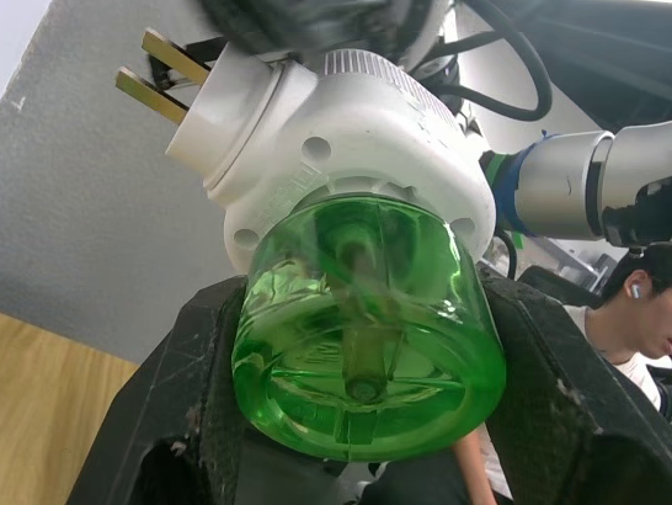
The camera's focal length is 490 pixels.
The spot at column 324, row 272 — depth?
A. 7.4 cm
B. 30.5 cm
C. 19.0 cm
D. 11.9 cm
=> A.
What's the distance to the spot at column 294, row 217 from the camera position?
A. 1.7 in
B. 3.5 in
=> B.
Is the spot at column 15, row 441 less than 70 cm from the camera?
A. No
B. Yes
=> B.
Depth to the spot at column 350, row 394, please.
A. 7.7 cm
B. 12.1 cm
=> A.
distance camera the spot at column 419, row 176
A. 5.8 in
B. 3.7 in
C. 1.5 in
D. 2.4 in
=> B.
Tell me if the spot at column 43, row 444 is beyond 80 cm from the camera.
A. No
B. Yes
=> A.
